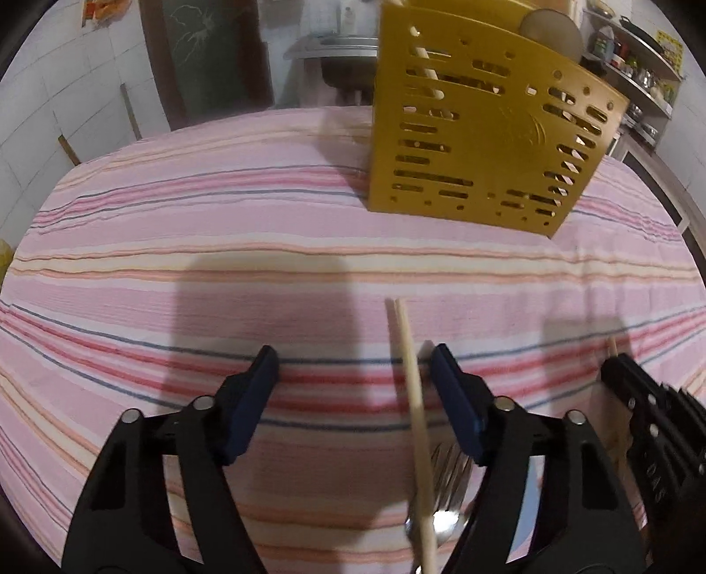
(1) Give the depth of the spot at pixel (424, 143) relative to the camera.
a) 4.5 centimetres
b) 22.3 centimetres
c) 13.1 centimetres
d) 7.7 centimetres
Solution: c
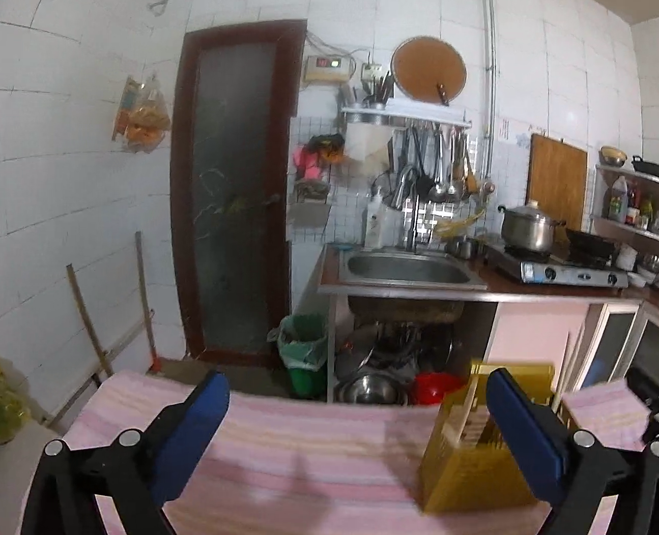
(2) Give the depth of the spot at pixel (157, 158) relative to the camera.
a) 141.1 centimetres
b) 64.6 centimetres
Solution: a
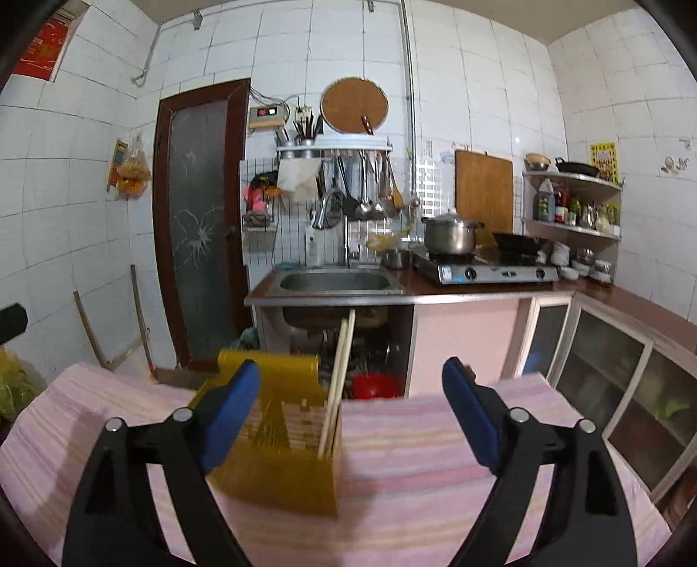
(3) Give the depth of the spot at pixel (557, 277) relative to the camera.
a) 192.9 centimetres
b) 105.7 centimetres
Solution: b
